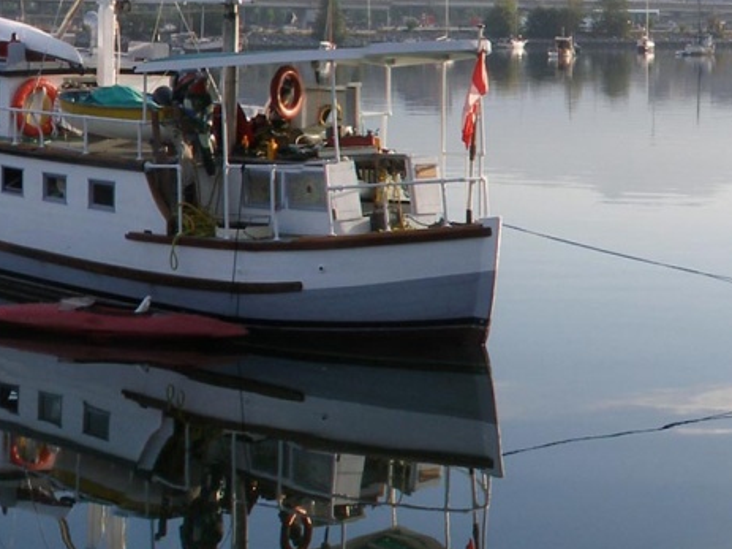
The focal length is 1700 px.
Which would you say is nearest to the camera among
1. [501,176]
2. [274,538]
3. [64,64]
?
[274,538]

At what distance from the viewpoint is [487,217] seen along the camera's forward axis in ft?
69.8

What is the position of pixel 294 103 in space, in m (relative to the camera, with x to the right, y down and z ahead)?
(-0.99, -2.39, 23.77)

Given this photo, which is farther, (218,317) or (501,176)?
(501,176)

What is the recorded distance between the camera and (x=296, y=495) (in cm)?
1617

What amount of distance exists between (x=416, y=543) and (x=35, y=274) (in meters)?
12.2

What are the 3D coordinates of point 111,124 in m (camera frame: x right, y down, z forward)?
(-3.81, -2.25, 25.20)

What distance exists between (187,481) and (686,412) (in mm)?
6170

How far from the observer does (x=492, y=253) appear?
70.3 ft

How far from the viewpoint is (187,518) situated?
50.6 feet

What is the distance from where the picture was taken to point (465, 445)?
18.1 m

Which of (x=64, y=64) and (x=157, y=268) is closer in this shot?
(x=157, y=268)

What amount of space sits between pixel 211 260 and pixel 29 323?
2.71 m

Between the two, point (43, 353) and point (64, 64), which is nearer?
point (43, 353)

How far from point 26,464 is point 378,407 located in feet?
14.8

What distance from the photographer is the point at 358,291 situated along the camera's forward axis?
21925 mm

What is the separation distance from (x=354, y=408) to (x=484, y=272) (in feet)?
9.80

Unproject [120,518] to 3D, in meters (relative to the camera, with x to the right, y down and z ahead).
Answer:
(-2.21, 2.20, 15.32)

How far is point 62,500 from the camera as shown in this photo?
15.8m

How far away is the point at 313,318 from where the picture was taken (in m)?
22.3

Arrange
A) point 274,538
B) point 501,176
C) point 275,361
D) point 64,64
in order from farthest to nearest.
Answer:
point 501,176, point 64,64, point 275,361, point 274,538

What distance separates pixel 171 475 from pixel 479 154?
8.05 meters

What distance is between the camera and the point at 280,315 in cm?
2244
